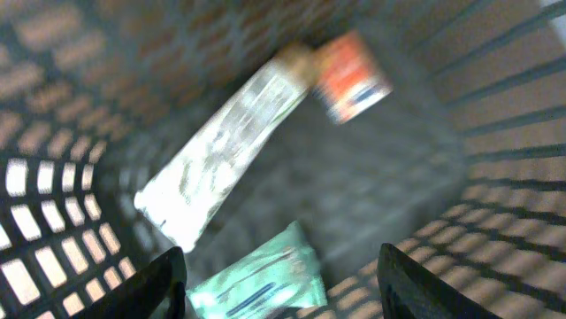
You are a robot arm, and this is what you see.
Measured against the claw, the grey slotted basket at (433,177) lies right.
Measured along the approach axis, the fingertips are short of the grey slotted basket by two hundred ten millimetres.
